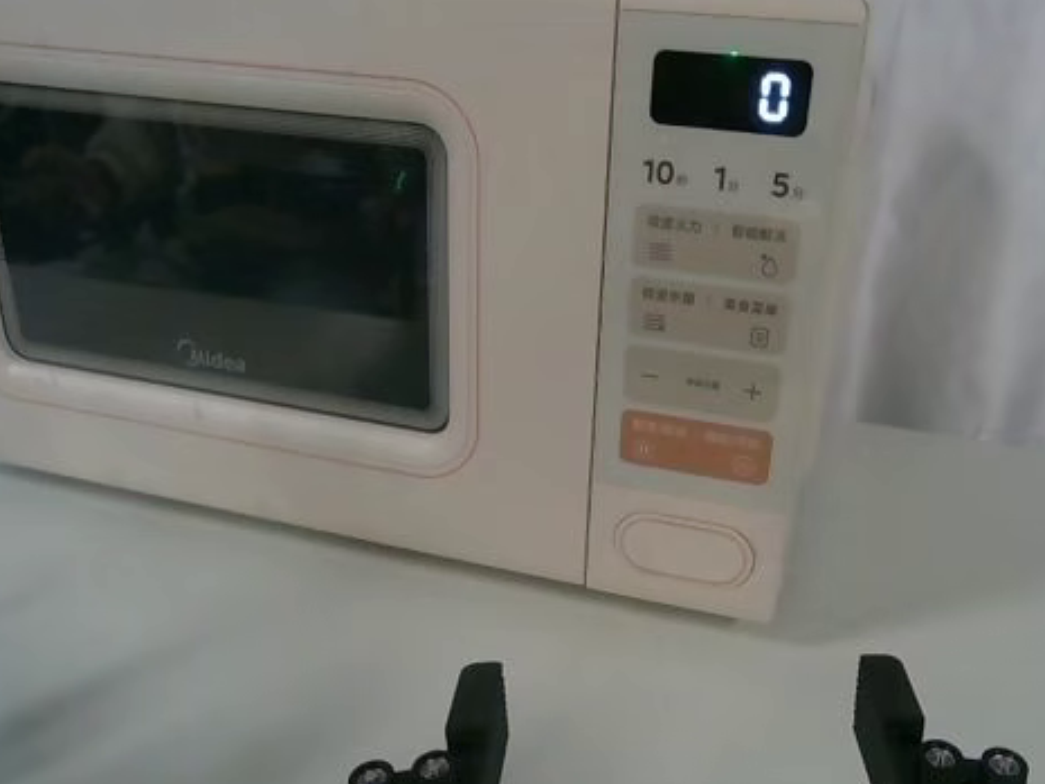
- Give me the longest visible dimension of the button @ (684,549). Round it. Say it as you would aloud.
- two inches
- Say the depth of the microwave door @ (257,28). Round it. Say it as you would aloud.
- thirteen inches
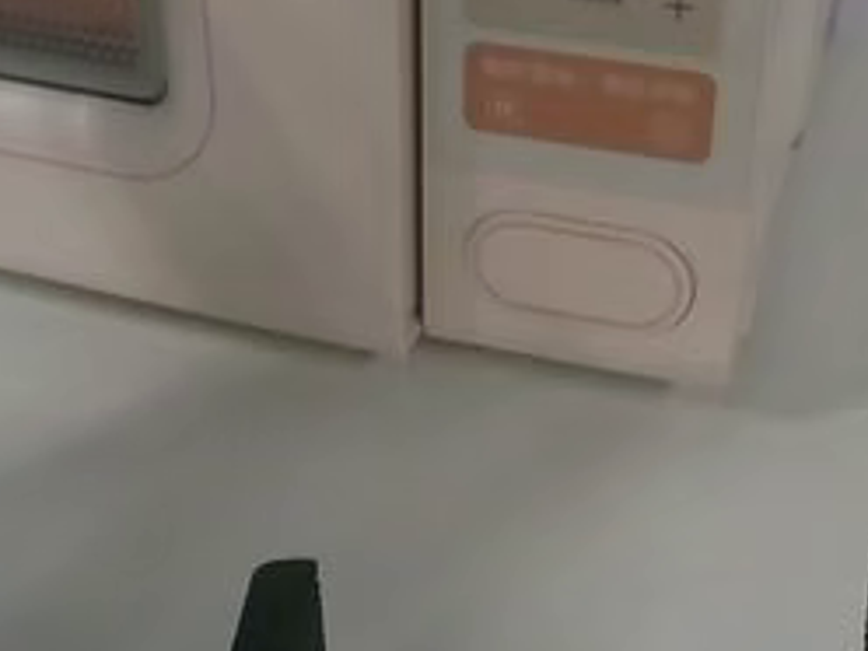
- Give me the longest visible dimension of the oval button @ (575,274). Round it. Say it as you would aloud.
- two inches
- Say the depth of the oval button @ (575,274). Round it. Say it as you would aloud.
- thirteen inches
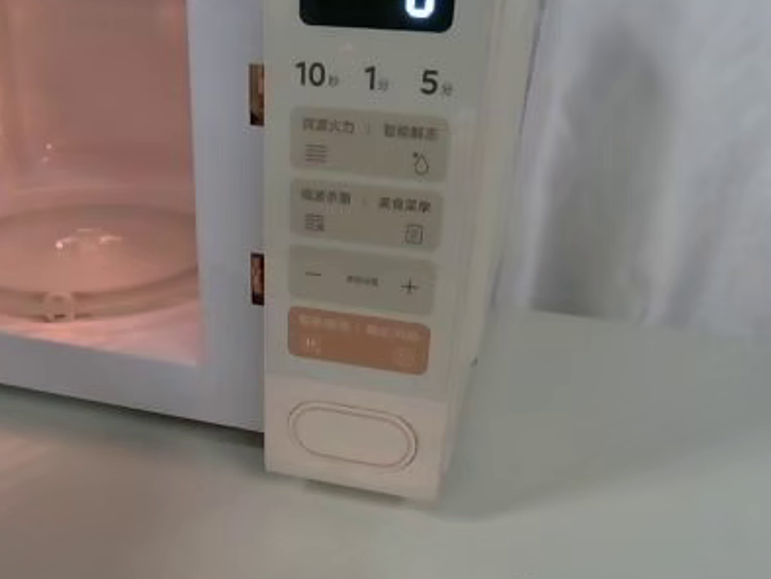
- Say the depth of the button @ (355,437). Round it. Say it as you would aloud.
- thirteen inches
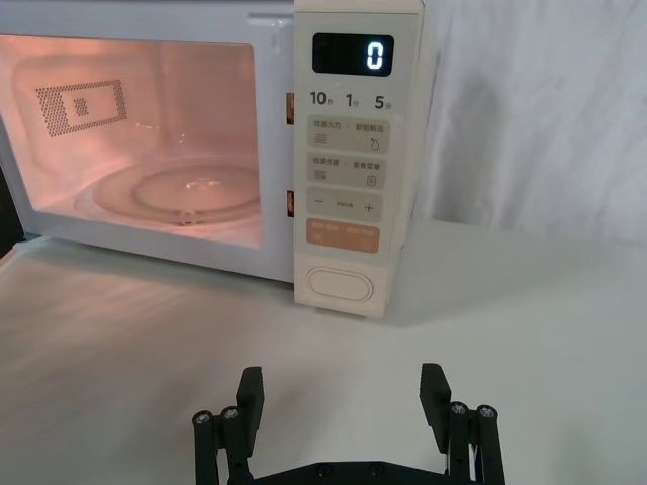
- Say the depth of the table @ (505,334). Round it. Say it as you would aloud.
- fourteen inches
